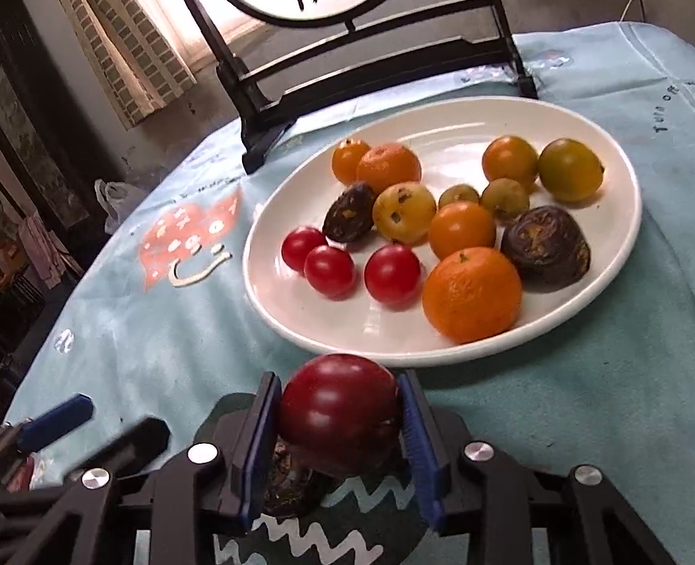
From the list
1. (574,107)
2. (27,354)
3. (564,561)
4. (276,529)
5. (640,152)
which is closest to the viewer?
(564,561)

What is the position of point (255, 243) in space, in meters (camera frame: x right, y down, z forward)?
(-0.064, -0.027, 0.253)

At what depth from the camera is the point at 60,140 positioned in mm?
1122

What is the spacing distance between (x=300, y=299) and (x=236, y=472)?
15.6 centimetres

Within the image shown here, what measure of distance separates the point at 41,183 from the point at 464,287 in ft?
6.370

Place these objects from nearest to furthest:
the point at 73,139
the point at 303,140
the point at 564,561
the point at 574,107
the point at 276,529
the point at 564,561 → the point at 276,529 → the point at 574,107 → the point at 303,140 → the point at 73,139

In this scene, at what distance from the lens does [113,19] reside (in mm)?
794

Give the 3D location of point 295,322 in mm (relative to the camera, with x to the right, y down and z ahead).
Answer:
(-28, 22, 200)

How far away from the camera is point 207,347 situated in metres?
0.247

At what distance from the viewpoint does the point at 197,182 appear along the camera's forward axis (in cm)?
51.0

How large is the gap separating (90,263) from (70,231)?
0.676 ft

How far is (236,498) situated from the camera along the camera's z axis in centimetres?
6.6

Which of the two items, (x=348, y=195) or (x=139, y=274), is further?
(x=139, y=274)

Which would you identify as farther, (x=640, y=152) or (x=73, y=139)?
(x=73, y=139)

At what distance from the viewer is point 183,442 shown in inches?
7.86

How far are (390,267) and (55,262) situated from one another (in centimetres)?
202.3

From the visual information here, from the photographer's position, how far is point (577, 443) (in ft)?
0.385

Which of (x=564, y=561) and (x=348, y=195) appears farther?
(x=348, y=195)

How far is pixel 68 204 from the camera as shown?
1.346 metres

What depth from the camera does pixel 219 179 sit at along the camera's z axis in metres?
0.474

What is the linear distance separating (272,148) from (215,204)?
5.52 inches

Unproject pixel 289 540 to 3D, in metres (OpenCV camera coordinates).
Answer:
(-0.026, 0.117, 0.139)

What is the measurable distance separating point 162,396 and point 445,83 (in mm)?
460
